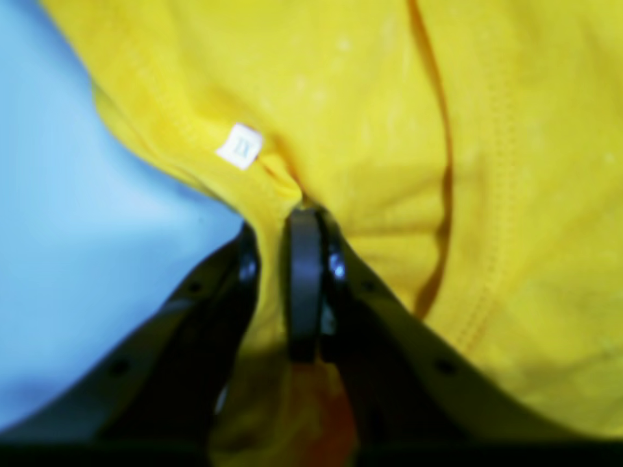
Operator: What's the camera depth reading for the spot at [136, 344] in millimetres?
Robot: About 63 mm from the camera.
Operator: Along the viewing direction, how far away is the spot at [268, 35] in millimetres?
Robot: 109 mm.
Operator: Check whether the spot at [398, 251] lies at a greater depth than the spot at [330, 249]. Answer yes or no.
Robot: yes
